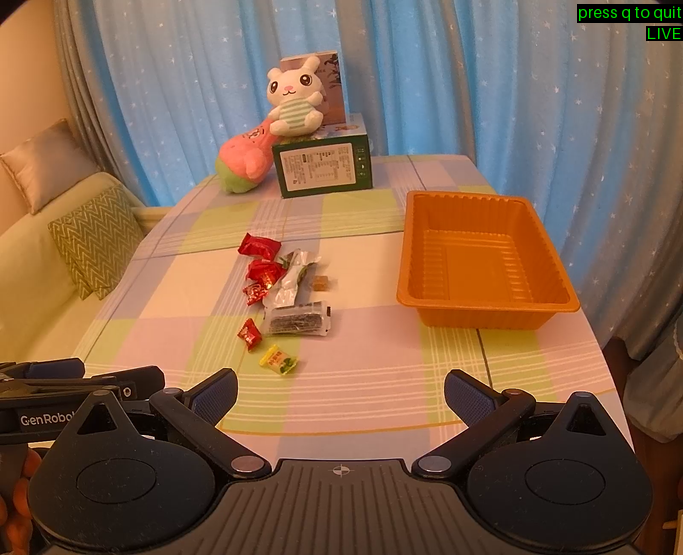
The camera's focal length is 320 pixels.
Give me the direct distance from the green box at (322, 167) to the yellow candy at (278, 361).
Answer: 447 mm.
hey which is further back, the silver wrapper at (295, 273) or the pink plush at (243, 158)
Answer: The pink plush.
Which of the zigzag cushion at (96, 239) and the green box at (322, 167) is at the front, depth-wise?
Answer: The green box.
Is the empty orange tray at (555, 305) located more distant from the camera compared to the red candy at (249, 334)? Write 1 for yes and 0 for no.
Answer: 0
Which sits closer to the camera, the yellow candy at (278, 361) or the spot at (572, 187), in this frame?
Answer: The yellow candy at (278, 361).
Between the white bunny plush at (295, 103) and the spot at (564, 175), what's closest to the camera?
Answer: The white bunny plush at (295, 103).
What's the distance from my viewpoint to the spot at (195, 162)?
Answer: 1150 mm.
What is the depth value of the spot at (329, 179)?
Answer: 656 mm.
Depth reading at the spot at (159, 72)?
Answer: 883 mm.
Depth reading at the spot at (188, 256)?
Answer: 566 mm.
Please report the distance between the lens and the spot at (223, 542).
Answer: 35 mm.
